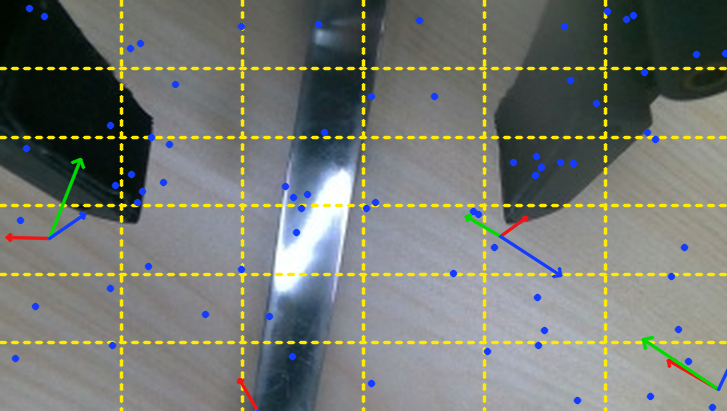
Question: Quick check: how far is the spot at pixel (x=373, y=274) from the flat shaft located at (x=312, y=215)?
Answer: Straight line: 25 mm.

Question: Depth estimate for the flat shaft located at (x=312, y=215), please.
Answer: It's 129 mm away.

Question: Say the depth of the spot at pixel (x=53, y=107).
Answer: The camera is 73 mm from the spot at pixel (x=53, y=107).

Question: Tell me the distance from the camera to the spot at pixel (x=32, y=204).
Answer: It's about 136 mm away.

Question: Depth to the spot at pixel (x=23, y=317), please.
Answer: The spot at pixel (x=23, y=317) sits about 142 mm away.

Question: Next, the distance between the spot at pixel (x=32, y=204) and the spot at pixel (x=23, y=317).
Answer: I get 34 mm.

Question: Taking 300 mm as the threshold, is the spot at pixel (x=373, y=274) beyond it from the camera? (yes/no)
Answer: No.

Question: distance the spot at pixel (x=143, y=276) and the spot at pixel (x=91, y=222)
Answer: Around 20 mm.

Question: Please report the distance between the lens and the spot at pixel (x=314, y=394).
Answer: Looks like 134 mm.

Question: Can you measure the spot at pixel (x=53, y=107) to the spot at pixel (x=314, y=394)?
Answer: Best guess: 96 mm.

